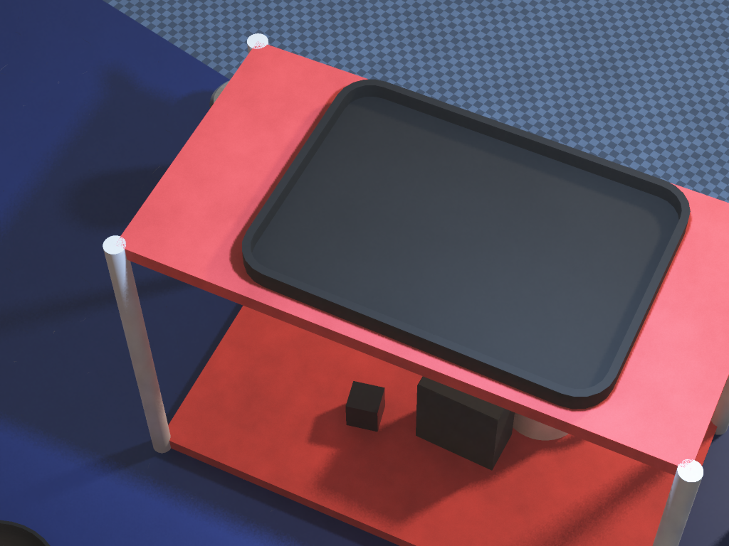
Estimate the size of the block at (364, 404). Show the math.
True size ~ 4.0 cm
Edge pixels: (360, 427), (369, 385)
Size in the image = sqrt((369 - 360)**2 + (427 - 385)**2) = 43 px
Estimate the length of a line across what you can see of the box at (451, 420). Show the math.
True size ~ 8.6 cm
Edge pixels: (417, 407), (506, 442)
Size in the image = sqrt((506 - 417)**2 + (442 - 407)**2) = 96 px
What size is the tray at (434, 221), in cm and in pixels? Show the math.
True size ~ 29.1 cm
Edge pixels: (291, 164), (650, 308)
Size in the image = sqrt((650 - 291)**2 + (308 - 164)**2) = 387 px
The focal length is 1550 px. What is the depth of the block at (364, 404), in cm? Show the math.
Distance from the camera = focal length * true size / size in the image = 1550 * 4.0 / 43 = 144.2 cm
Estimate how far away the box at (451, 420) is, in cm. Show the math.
Distance from the camera = focal length * true size / size in the image = 1550 * 8.6 / 96 = 138.9 cm
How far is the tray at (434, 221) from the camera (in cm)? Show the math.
Distance from the camera = focal length * true size / size in the image = 1550 * 29.1 / 387 = 116.6 cm
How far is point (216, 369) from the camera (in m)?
1.440
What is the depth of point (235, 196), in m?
1.187
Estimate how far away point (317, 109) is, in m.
1.237
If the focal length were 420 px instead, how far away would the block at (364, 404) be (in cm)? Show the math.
Distance from the camera = focal length * true size / size in the image = 420 * 4.0 / 43 = 39.1 cm
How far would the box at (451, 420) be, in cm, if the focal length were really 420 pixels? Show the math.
Distance from the camera = focal length * true size / size in the image = 420 * 8.6 / 96 = 37.6 cm
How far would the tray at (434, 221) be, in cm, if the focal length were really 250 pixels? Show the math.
Distance from the camera = focal length * true size / size in the image = 250 * 29.1 / 387 = 18.8 cm
